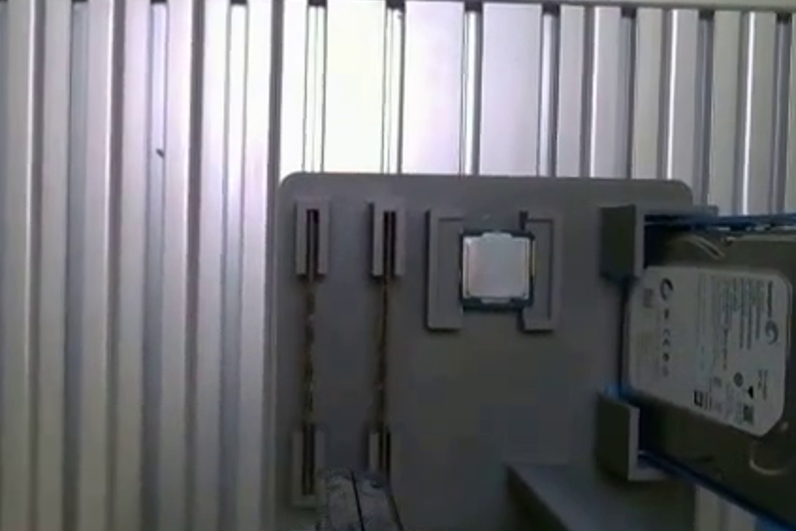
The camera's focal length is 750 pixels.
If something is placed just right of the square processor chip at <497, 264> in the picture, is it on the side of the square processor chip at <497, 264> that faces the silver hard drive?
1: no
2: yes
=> 2
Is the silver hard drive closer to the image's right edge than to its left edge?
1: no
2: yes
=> 2
